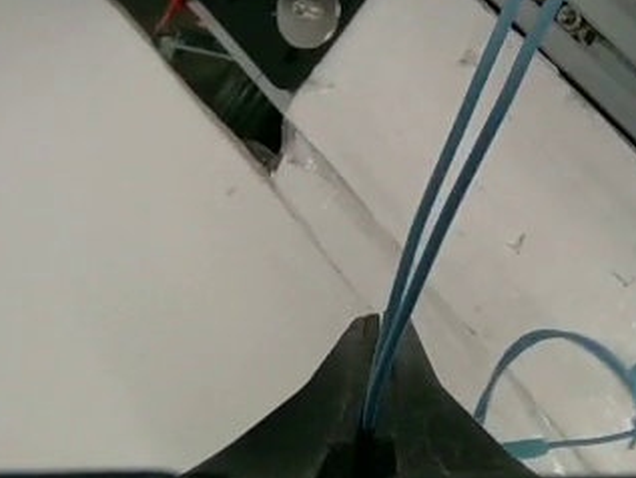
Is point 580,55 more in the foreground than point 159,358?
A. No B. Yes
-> B. Yes
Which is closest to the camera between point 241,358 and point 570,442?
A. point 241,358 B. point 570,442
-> B. point 570,442
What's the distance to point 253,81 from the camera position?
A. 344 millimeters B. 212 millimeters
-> A. 344 millimeters
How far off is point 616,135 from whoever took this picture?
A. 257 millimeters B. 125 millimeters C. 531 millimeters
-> A. 257 millimeters
